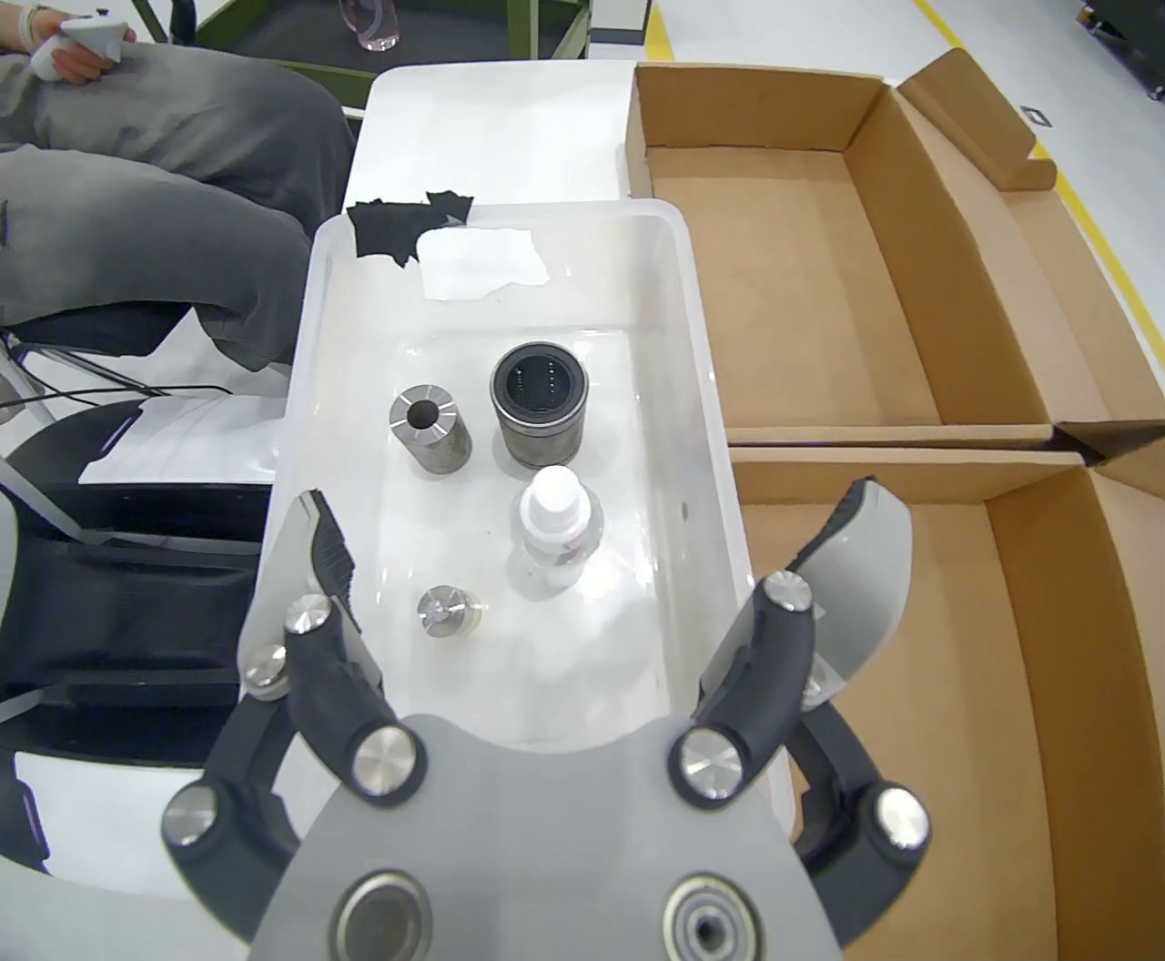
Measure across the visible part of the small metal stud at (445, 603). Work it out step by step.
Actual size ≈ 2.7 cm
Endpoints: (437, 586), (460, 632)
Apparent size = sqrt((460 - 437)^2 + (632 - 586)^2) = 51 px
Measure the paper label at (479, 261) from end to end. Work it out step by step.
Actual size ≈ 7.3 cm
Endpoints: (419, 269), (539, 254)
Apparent size = sqrt((539 - 419)^2 + (269 - 254)^2) = 121 px
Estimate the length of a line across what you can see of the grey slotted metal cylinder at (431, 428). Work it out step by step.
Actual size ≈ 3.6 cm
Endpoints: (408, 449), (457, 406)
Apparent size = sqrt((457 - 408)^2 + (449 - 406)^2) = 65 px
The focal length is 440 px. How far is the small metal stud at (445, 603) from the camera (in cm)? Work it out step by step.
Depth = focal length * actual size / apparent size = 440 * 2.7 / 51 = 23.3 cm
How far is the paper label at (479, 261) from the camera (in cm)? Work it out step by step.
Depth = focal length * actual size / apparent size = 440 * 7.3 / 121 = 26.5 cm
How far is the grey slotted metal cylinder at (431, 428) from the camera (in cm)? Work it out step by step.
Depth = focal length * actual size / apparent size = 440 * 3.6 / 65 = 24.4 cm
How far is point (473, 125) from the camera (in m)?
0.40
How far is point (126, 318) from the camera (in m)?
0.46
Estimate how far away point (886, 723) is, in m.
0.23
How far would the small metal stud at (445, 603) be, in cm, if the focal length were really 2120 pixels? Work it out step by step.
Depth = focal length * actual size / apparent size = 2120 * 2.7 / 51 = 112.2 cm
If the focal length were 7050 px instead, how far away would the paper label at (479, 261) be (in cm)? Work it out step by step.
Depth = focal length * actual size / apparent size = 7050 * 7.3 / 121 = 425.3 cm
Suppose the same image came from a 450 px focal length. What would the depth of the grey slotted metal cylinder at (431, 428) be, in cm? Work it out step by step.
Depth = focal length * actual size / apparent size = 450 * 3.6 / 65 = 24.9 cm
